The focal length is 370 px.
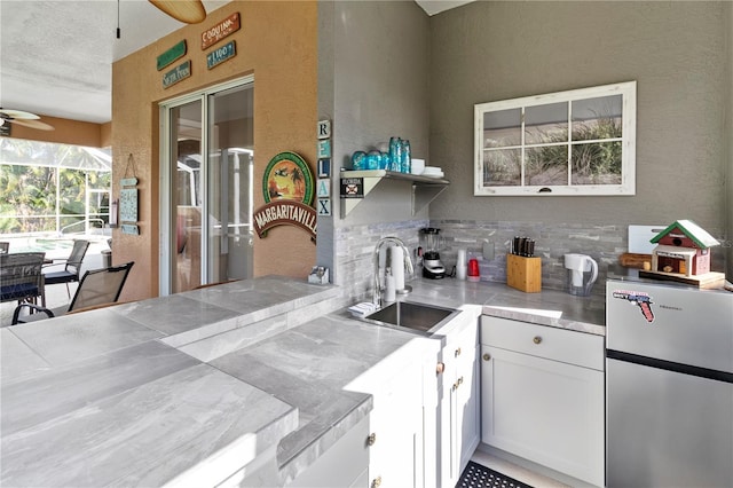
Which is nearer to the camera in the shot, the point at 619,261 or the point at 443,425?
the point at 443,425

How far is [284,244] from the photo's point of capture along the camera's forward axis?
2348mm

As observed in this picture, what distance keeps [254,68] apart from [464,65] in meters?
1.52

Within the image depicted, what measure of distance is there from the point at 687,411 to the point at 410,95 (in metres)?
2.35

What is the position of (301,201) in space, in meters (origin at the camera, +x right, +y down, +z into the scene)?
(-0.38, -0.25, 2.19)

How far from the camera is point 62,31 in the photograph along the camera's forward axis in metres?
3.21

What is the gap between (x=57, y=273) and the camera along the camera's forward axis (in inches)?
185

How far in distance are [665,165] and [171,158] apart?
3.85 meters

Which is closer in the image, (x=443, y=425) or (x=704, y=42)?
(x=443, y=425)

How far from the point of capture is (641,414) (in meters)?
1.65

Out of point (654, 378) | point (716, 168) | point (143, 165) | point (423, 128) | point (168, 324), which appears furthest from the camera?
point (143, 165)

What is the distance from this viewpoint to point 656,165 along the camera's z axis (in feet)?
7.05

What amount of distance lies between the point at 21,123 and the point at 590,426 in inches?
234

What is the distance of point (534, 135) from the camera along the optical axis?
8.20ft

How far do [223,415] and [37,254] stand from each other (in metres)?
3.98

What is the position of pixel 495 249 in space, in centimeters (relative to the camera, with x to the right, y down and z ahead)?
(93, 4, 269)

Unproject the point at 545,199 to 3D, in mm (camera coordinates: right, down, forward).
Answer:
(1210, -298, 2498)

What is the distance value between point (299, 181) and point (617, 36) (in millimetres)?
2104

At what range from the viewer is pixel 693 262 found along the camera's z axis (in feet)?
5.52

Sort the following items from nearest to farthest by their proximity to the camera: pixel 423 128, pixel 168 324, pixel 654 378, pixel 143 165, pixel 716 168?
pixel 168 324 → pixel 654 378 → pixel 716 168 → pixel 423 128 → pixel 143 165

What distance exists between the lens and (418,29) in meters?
2.77

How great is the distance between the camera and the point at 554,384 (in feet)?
6.04
